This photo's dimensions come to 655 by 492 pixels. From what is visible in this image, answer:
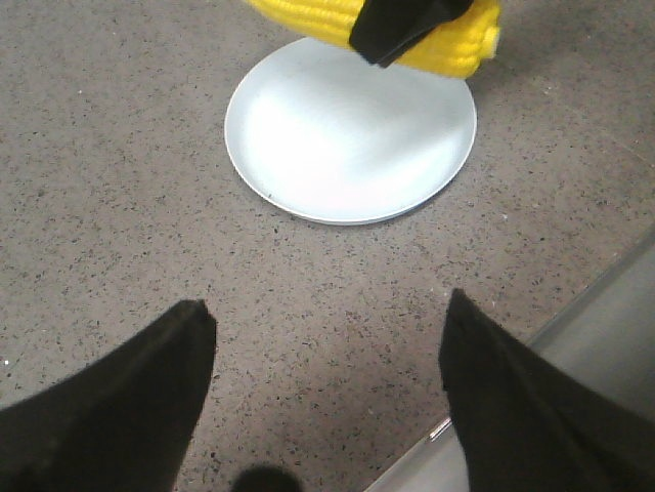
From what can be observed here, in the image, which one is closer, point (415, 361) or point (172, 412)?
point (172, 412)

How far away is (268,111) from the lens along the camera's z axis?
39.6cm

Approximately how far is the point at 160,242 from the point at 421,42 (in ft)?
0.70

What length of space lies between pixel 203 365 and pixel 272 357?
19.8 cm

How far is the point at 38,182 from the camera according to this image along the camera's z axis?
1.256 feet

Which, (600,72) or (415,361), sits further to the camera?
(600,72)

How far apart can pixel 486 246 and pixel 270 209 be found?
148 millimetres

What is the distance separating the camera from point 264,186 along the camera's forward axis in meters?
0.35

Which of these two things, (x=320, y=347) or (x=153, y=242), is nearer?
(x=320, y=347)

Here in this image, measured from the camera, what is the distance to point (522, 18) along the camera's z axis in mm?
437

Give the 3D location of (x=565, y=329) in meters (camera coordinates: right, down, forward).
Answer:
(0.139, 0.062, 0.297)

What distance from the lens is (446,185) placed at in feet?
1.16

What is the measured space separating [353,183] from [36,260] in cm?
22.5

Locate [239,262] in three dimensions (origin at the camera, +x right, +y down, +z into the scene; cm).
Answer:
(-5.9, 2.6, 33.5)

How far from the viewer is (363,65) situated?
0.42 meters

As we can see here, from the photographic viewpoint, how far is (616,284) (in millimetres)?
309

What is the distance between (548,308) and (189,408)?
0.26 metres

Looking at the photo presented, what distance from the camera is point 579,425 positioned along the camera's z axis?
0.07m

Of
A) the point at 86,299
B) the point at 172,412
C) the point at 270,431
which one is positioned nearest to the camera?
the point at 172,412

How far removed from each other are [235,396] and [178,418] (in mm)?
205

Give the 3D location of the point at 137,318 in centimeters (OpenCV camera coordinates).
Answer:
(-12.1, 6.0, 32.0)

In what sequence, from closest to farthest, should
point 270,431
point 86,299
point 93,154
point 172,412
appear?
point 172,412 < point 270,431 < point 86,299 < point 93,154

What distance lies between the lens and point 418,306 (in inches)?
12.22
